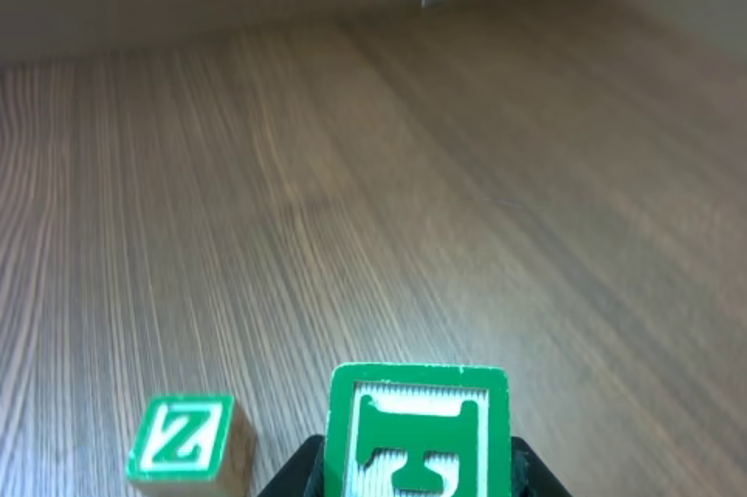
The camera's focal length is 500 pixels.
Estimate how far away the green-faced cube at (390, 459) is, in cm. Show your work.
True size ~ 3.0 cm
Edges: (325, 459), (511, 461)
Size in the image = sqrt((511 - 325)**2 + (461 - 459)**2) = 186 px
Distance from the camera = focal length * true size / size in the image = 500 * 3.0 / 186 = 8.1 cm
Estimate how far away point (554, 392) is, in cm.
20.8
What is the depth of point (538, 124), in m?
0.341
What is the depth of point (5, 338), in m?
0.229
